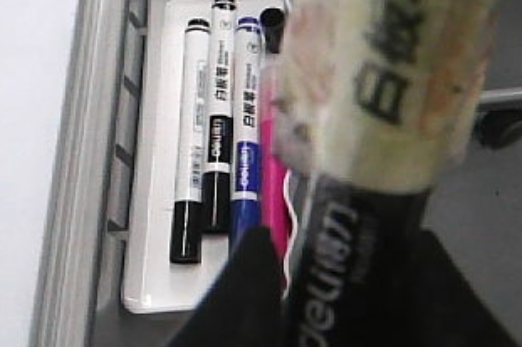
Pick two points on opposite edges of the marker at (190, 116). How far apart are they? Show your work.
True size ≈ 14.1 cm
Endpoints: (184, 262), (194, 20)
Apparent size = √((194 - 184)² + (262 - 20)²) = 242 px
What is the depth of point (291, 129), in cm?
9.9
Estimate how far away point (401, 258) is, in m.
0.099
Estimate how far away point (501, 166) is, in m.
1.141
